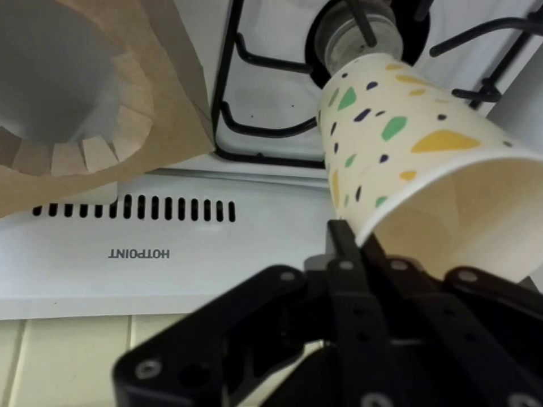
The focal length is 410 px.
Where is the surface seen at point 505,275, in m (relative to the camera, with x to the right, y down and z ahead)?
(0.108, 0.033, 0.191)

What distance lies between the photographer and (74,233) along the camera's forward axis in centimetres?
31.3

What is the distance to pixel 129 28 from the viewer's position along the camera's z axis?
0.488 feet

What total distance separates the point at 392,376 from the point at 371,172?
97 mm

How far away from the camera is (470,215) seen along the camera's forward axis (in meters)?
0.20

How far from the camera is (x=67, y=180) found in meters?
0.20

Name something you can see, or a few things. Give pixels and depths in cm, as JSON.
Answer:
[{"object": "paper cup", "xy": [391, 125], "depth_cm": 17.0}]

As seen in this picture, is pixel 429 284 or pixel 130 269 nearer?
pixel 429 284

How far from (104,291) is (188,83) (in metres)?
0.20

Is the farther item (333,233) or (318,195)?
(318,195)

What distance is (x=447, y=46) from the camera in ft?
0.94

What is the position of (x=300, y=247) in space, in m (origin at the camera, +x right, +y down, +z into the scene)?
(0.026, 0.040, 0.373)

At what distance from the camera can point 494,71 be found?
34.5cm

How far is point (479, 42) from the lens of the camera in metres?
0.33

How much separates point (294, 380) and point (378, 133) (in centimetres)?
11.5

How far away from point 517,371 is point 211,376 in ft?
0.19

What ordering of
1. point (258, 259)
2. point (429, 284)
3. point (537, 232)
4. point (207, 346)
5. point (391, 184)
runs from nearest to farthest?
point (207, 346) < point (429, 284) < point (391, 184) < point (537, 232) < point (258, 259)

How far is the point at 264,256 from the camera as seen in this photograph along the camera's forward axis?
14.10 inches
